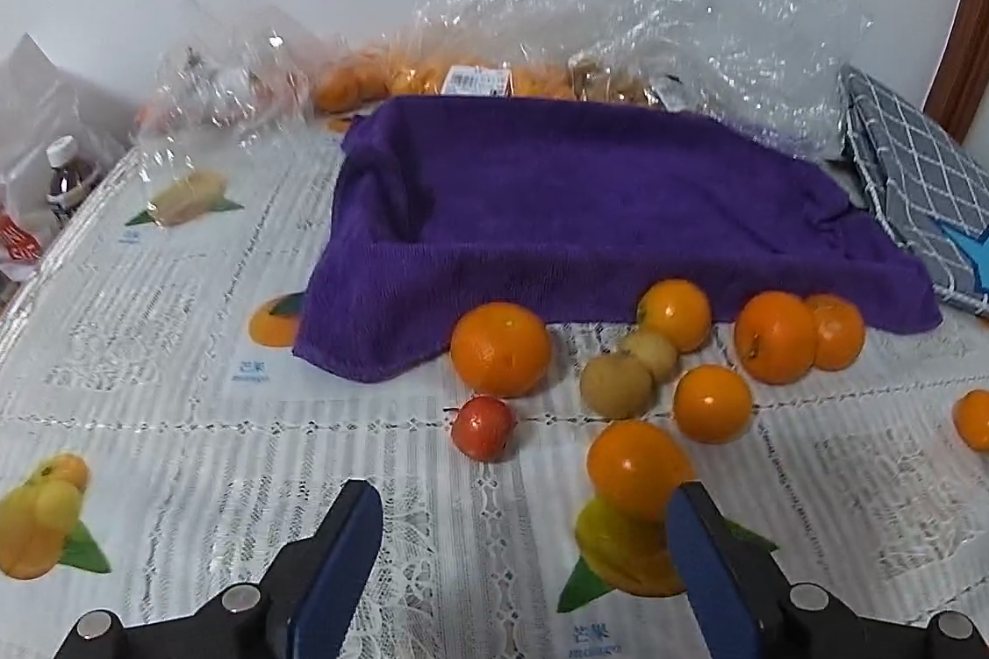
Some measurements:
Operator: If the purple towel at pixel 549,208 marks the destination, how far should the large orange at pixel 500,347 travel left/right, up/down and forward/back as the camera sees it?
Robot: 2.4 cm to the right, 8.7 cm up, 11.8 cm forward
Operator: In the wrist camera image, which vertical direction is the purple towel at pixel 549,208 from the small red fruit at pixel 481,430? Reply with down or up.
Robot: up
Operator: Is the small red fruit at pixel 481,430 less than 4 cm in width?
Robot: yes
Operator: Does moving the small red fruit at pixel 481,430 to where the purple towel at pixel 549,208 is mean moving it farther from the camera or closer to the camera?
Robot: farther
